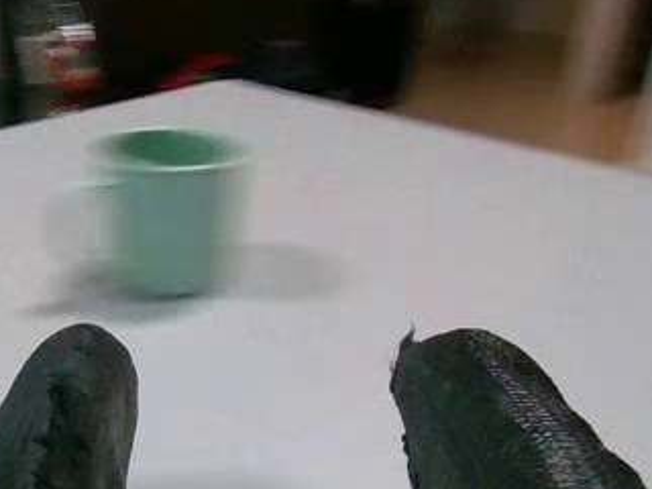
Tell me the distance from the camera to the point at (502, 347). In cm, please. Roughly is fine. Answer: 9
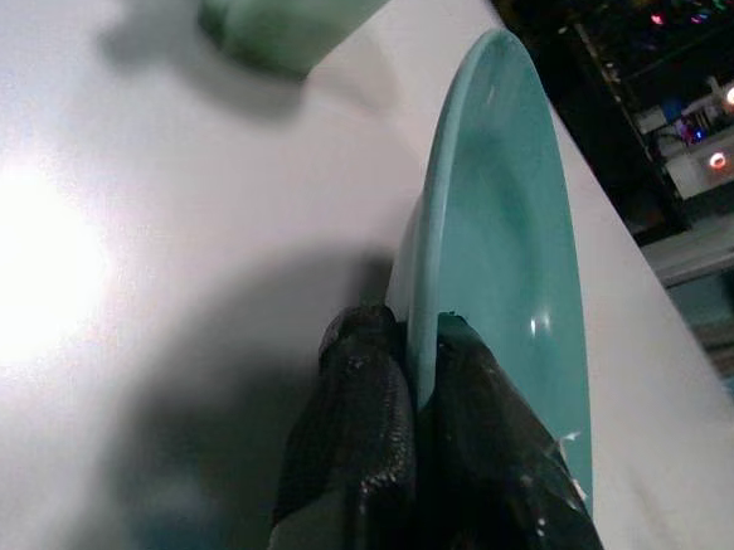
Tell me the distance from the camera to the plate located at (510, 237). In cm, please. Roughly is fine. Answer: 22
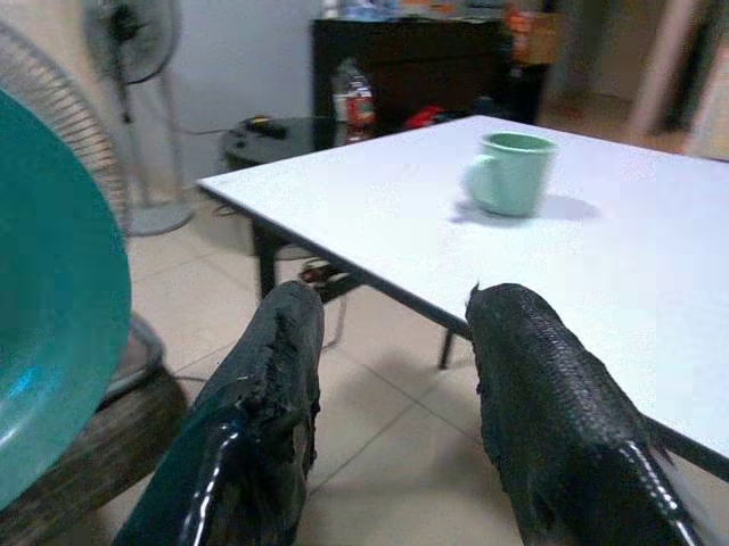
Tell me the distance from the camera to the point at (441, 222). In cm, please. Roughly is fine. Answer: 50
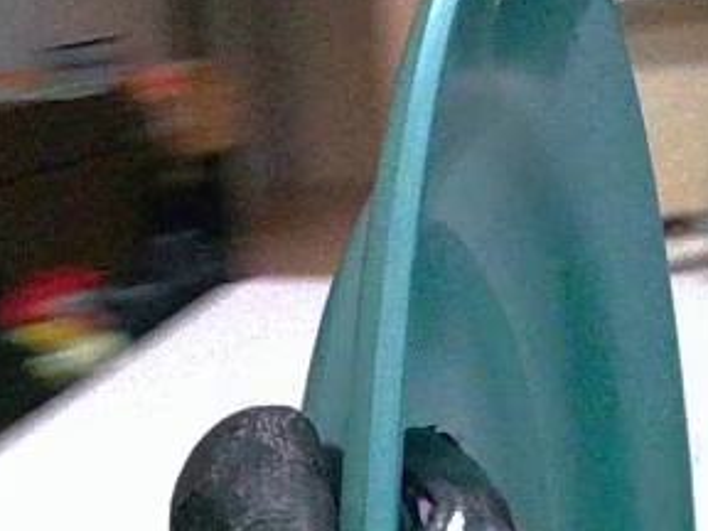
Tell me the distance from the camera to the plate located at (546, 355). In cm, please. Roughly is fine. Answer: 21
